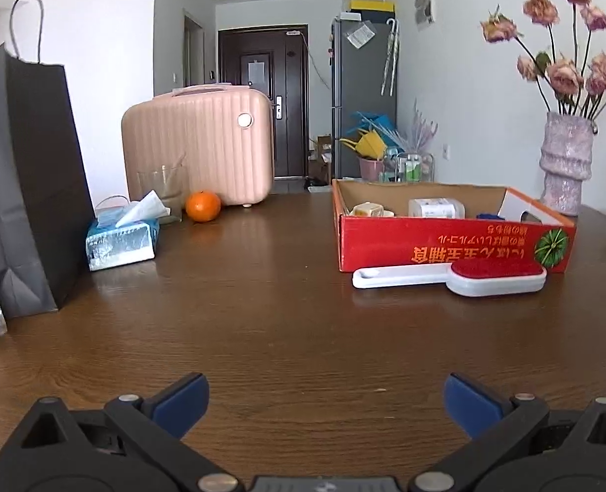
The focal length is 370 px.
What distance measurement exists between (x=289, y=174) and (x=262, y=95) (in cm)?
432.2

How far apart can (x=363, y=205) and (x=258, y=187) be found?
0.235 meters

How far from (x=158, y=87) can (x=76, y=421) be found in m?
3.044

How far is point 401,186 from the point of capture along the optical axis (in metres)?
0.605

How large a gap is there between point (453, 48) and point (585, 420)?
2160mm

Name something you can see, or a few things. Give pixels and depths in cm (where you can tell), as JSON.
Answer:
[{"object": "red cardboard box", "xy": [454, 247], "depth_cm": 41.0}, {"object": "pink case", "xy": [201, 151], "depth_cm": 66.7}, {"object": "tissue pack", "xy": [122, 241], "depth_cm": 47.1}, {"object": "white bottle", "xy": [437, 207], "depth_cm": 55.1}, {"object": "brown table", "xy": [305, 329], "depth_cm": 32.5}, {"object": "black paper bag", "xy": [8, 176]}]

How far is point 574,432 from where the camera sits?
6.0 centimetres

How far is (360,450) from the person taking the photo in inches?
7.75

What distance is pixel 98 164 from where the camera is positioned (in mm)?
2667

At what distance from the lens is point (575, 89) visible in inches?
19.75

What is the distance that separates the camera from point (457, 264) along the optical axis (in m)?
0.378

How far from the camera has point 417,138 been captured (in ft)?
8.195

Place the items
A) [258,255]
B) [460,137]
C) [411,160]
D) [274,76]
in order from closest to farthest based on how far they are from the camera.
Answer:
[258,255], [460,137], [411,160], [274,76]

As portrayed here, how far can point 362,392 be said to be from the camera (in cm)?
24.6

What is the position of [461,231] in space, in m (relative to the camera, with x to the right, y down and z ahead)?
(0.182, -0.019, 0.401)

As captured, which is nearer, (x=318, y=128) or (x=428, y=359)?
(x=428, y=359)

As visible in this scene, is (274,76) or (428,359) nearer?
(428,359)

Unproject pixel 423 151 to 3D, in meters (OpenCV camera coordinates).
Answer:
(0.806, -0.652, 2.368)
